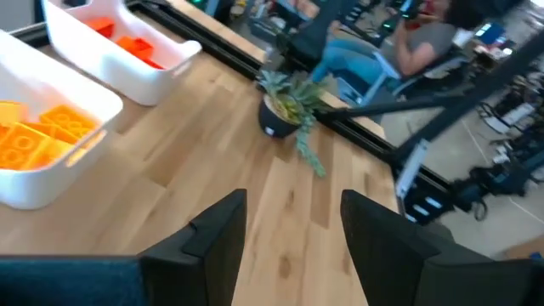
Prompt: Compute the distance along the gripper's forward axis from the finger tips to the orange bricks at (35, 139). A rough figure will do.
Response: Roughly 18 centimeters

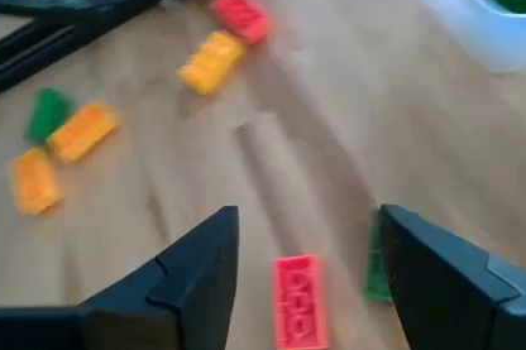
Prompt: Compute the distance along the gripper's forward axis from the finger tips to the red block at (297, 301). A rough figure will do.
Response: Roughly 15 centimeters

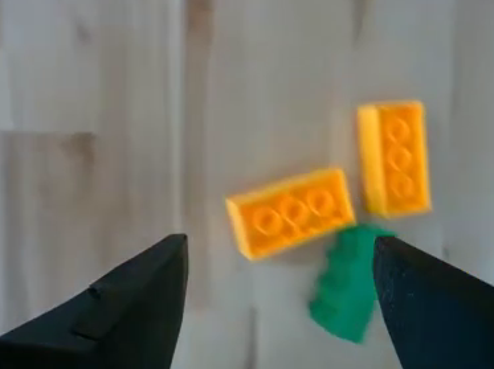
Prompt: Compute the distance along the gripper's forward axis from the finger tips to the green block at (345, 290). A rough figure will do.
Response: Roughly 11 centimeters

